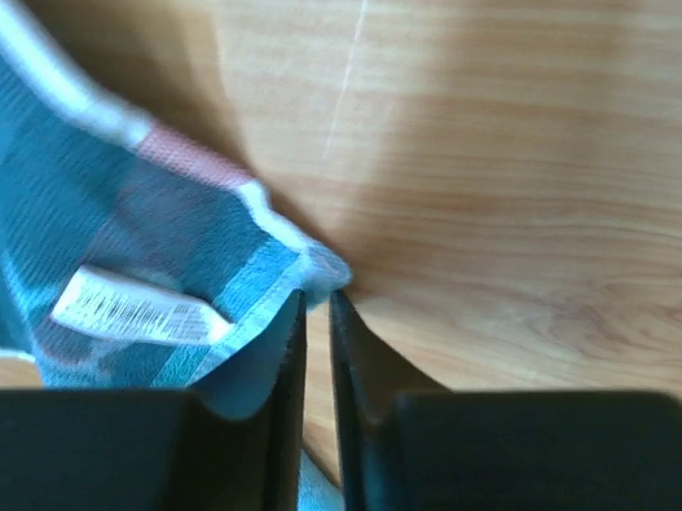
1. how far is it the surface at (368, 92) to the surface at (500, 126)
2.9 cm
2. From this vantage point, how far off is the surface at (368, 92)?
10.7 cm
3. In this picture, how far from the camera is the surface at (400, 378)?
8.5 cm
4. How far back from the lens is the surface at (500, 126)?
10.3 cm
